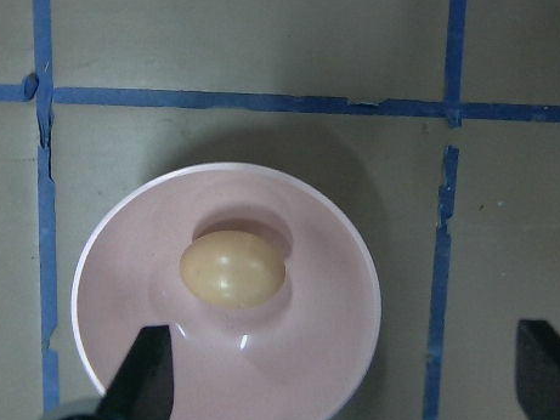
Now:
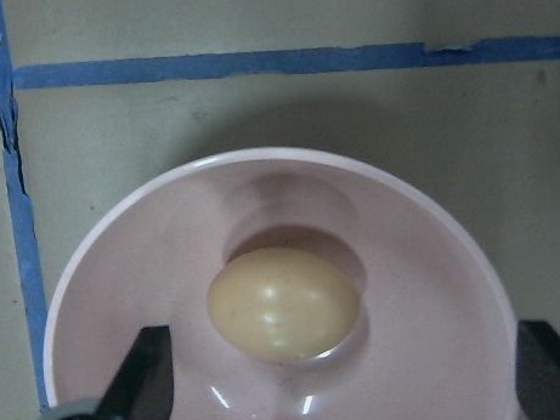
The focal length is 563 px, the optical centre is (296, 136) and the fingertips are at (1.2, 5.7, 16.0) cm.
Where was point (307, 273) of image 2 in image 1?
[252, 250]
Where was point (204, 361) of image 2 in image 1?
[173, 304]
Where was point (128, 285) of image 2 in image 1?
[126, 249]
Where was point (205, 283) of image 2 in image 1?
[179, 252]
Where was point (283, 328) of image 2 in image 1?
[231, 285]
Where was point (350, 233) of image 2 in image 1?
[284, 225]
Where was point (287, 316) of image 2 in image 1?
[234, 277]
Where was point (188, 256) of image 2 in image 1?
[168, 233]
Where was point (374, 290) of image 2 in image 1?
[297, 266]
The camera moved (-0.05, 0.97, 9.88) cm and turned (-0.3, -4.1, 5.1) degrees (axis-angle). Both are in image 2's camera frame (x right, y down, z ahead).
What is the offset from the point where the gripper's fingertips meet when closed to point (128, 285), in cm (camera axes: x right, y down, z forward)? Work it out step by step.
Same point in image 1: (126, 249)
Lens distortion: small
With the camera's turn undone = (126, 249) rotated by (0.3, 4.1, -5.1) degrees = (180, 257)
Disparity in x = 180 − 128 = 52 px
Pixels from centre = 180 − 296 = -116 px
Depth = (focal length × move right − pixels from centre × move ahead) / disparity = (563 × (-0.05) − (-116) × 9.88) / 52 = (-28.15 − (-1146.08)) / 52 = 1117.93 / 52 = 21.5 cm
Right of the camera = (x − centre x) × depth / focal length = (128 − 296) × 21.5 / 563 = -6.4 cm
Down from the camera = (y − centre y) × depth / focal length = (285 − 136) × 21.5 / 563 = 5.7 cm
From the fingertips = (right, down, depth) − fingertips = (-6.4, 5.7, 21.5) − (1.2, 5.7, 16.0) = (-7.6, 0.0, 5.5) cm
Would the fingertips close on that exact spot? no
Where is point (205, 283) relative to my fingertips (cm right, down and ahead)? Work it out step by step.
Same point in image 1: (179, 252)
Lens distortion: small
With the camera's turn undone = (179, 252) rotated by (0.3, 4.1, -5.1) degrees = (231, 256)
Disparity in y = 256 − 283 = -27 px
Pixels from centre = 256 − 136 = 120 px
Depth = (focal length × move down − pixels from centre × move ahead) / disparity = (563 × 0.97 − 120 × 9.88) / (-27) = (546.11 − 1185.6) / (-27) = -639.49 / (-27) = 23.7 cm
Right of the camera = (x − centre x) × depth / focal length = (205 − 296) × 23.7 / 563 = -3.8 cm
Down from the camera = (y − centre y) × depth / focal length = (283 − 136) × 23.7 / 563 = 6.2 cm
From the fingertips = (right, down, depth) − fingertips = (-3.8, 6.2, 23.7) − (1.2, 5.7, 16.0) = (-5.0, 0.5, 7.7) cm
Would the fingertips close on that exact spot? no
